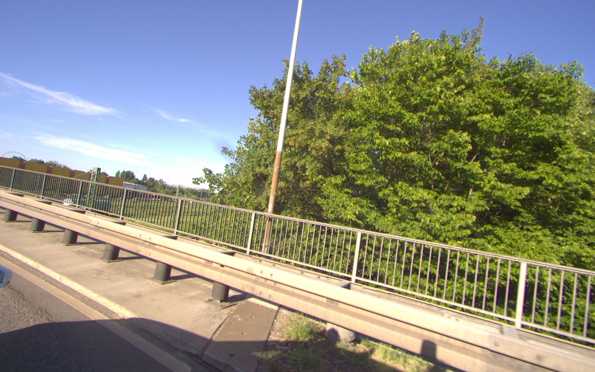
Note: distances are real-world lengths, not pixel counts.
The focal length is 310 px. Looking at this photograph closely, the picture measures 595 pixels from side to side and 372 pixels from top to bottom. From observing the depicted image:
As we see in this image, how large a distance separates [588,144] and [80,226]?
1235cm

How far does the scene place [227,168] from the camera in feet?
42.8

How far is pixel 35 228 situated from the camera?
6.14 metres

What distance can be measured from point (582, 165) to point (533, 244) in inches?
78.0

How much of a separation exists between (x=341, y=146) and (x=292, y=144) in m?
1.30

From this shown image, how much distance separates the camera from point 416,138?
7889 millimetres

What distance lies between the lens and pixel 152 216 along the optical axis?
28.3ft

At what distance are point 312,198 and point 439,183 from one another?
7472mm

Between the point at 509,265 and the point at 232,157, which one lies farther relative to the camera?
the point at 232,157

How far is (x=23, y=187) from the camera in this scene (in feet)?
40.6

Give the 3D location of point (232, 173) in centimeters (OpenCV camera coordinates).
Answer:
(-290, -88, 1345)

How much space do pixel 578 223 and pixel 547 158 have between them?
6.70 feet

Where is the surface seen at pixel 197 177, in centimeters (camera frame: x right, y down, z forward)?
(-433, -68, 1307)

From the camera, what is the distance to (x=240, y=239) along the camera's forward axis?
751 centimetres

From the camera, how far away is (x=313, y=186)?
9314 millimetres

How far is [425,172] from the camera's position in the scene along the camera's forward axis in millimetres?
8020

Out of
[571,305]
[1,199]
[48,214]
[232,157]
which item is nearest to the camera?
[48,214]

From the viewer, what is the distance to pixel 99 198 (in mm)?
10008

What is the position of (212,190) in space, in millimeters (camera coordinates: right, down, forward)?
(-3724, -168, 13198)

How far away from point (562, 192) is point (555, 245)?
1491mm

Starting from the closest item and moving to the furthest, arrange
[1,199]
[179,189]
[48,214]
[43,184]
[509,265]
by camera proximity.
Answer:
[48,214]
[509,265]
[1,199]
[43,184]
[179,189]

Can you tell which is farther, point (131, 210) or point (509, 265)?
point (131, 210)

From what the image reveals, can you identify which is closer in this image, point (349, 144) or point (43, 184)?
point (349, 144)
